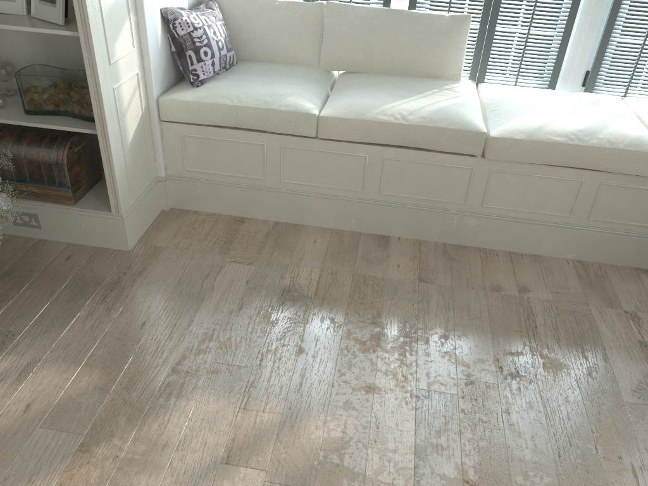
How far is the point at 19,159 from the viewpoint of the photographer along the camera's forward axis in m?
2.53

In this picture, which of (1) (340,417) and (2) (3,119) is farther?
(2) (3,119)

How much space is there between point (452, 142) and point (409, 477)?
4.88ft

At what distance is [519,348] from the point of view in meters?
2.27

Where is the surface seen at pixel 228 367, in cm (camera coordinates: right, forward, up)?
(-36, 210, -46)

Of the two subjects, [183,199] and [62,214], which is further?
[183,199]

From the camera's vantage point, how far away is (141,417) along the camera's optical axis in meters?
1.89

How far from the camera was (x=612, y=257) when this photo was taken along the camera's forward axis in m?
2.78

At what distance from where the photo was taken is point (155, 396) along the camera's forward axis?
197cm

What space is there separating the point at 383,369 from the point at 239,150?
131cm

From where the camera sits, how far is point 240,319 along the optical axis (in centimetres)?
232

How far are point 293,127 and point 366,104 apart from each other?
37cm

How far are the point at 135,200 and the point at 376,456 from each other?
1.65 meters

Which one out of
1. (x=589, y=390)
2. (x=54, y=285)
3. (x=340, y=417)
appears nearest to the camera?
(x=340, y=417)

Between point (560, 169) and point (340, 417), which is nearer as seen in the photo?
point (340, 417)

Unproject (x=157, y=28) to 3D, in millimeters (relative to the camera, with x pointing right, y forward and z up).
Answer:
(-771, 2596, 994)

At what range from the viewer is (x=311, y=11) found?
3.01 m

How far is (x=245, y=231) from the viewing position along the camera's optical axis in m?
2.87

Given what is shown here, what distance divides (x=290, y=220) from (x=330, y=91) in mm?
716

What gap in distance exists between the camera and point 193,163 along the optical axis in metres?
2.87

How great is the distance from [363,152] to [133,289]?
1.22m

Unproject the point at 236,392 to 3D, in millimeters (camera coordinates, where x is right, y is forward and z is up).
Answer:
(-311, 2003, -532)

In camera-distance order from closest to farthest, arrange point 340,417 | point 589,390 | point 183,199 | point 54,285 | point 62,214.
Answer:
1. point 340,417
2. point 589,390
3. point 54,285
4. point 62,214
5. point 183,199
